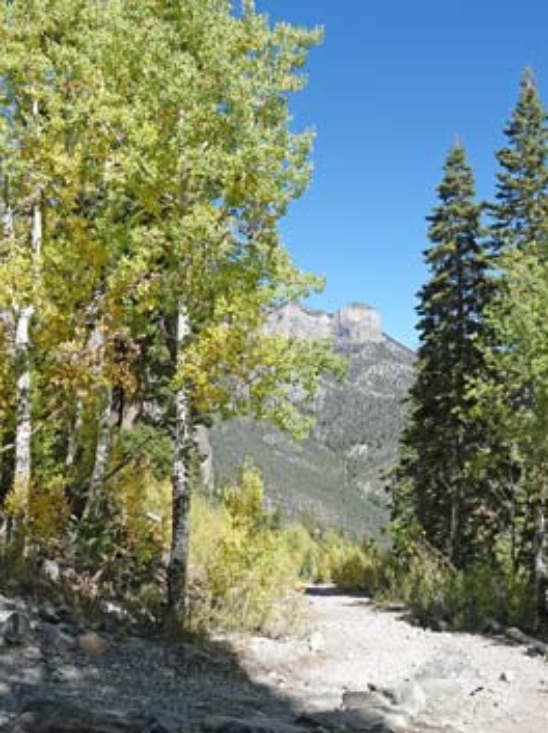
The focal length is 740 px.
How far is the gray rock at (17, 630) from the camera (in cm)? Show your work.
Endpoints: (16, 610), (16, 645)
Actual size ≈ 33.3 cm
Size in pixels = 645 − 610 = 35 px
Depth = focal length × actual size / size in pixels = 740 × 33.3 / 35 = 704.1 cm
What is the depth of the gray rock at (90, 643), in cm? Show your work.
Endpoints: (76, 643), (108, 643)
Actual size ≈ 31.8 cm
Size in pixels = 108 − 76 = 32 px
Depth = focal length × actual size / size in pixels = 740 × 31.8 / 32 = 735.4 cm
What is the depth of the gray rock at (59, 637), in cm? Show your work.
Endpoints: (39, 634), (75, 640)
Actual size ≈ 36.7 cm
Size in pixels = √((75 − 39)² + (640 − 634)²) = 36 px
Depth = focal length × actual size / size in pixels = 740 × 36.7 / 36 = 754.4 cm
